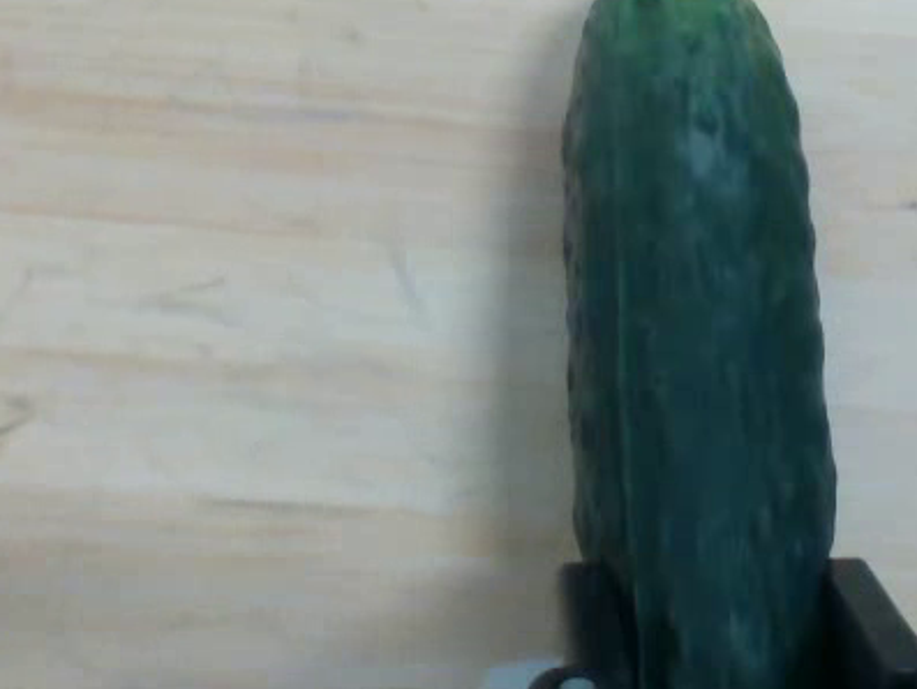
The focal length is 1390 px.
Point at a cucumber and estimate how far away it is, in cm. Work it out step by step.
Pixel: (703, 458)
Edge pixels: (572, 411), (823, 398)
Span in pixels = √((823 - 572)² + (411 - 398)²) = 251 px
True span ≈ 3.6 cm
Distance = focal length · true span / span in pixels = 1390 · 3.6 / 251 = 19.9 cm
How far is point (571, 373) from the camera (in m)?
0.210
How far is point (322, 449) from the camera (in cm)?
24.1
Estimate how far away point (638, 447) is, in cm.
19.0
